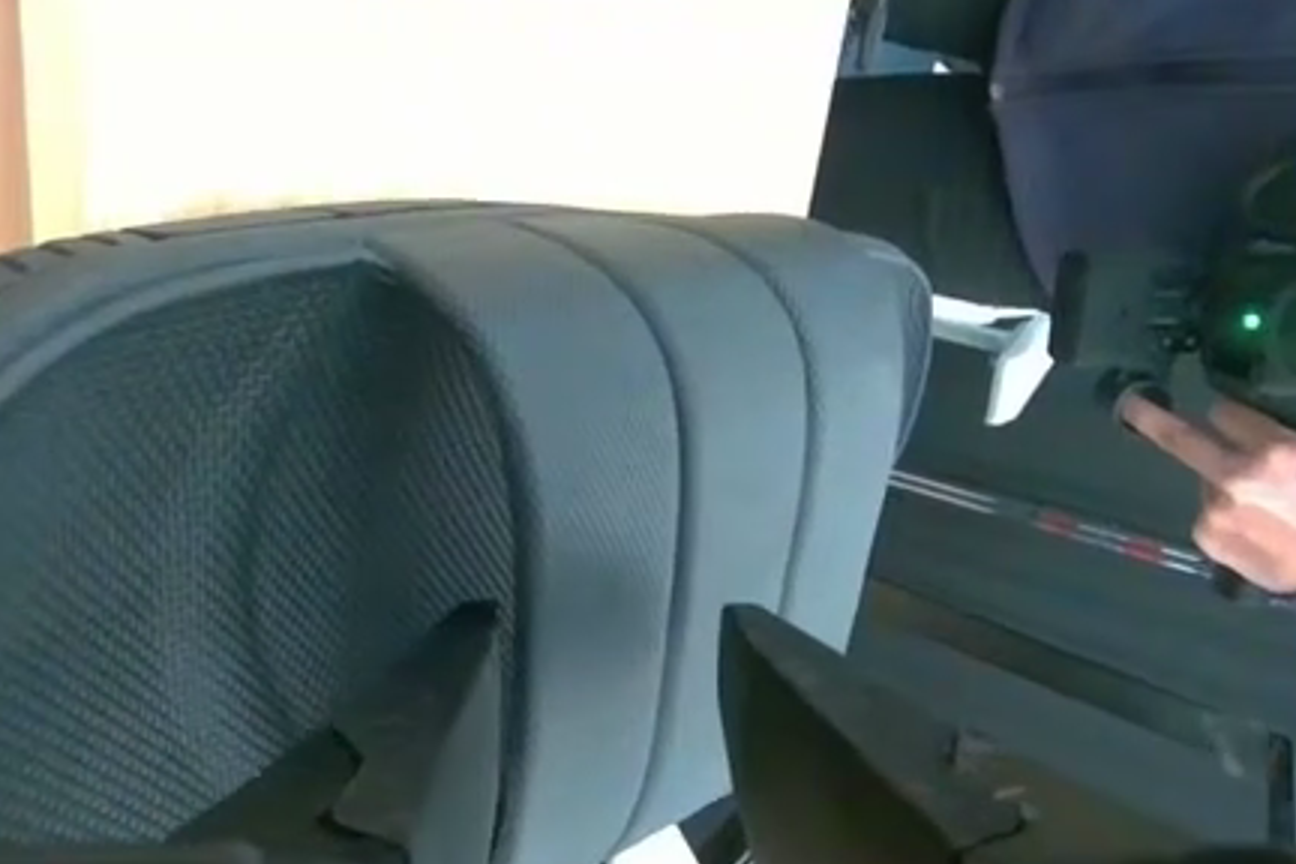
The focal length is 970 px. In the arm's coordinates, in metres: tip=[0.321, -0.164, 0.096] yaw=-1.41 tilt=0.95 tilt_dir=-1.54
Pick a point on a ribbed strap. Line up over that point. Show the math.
Ribbed strap: pixel (676, 451)
Where the gripper would land: (603, 647)
Error right in the picture ~ 0.014 m
Error up in the picture ~ 0.019 m
Picture right, in the arm's axes = (cos(yaw), sin(yaw)) = (cos(-1.41), sin(-1.41)) = (0.160, -0.987)
Picture up, in the arm's axes = (-sin(yaw), cos(yaw)) = (0.987, 0.160)
Move = error right * picture right + error up * picture up = 0.014 * (0.160, -0.987) + 0.019 * (0.987, 0.160) = (0.021, -0.011) m
Target = tip + move = (0.321, -0.164) + (0.021, -0.011) = (0.342, -0.175) m
Length of the move = sqrt(0.021**2 + (-0.011)**2) = 0.024 m
Lined up before moving (within 0.02 m)? 0.024 >= 0.02, so no
